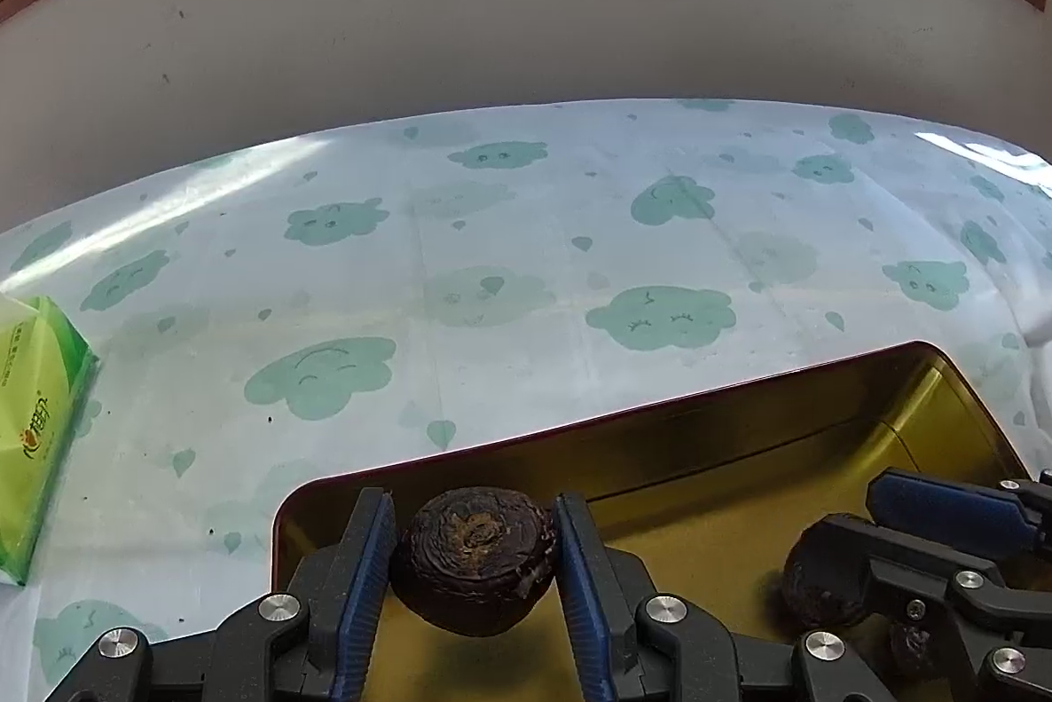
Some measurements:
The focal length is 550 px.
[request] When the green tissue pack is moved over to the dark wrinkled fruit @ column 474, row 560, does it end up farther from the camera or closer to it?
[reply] closer
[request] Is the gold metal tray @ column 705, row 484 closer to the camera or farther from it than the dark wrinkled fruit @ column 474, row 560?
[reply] farther
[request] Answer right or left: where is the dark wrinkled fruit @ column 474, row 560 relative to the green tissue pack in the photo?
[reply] right
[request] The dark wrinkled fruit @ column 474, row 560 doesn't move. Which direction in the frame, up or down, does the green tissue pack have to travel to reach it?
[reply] down
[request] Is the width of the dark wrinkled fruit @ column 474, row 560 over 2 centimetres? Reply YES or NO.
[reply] YES
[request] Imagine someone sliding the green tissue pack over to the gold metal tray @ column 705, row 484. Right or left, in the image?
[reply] right
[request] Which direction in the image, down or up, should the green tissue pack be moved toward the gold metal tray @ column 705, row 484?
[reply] down
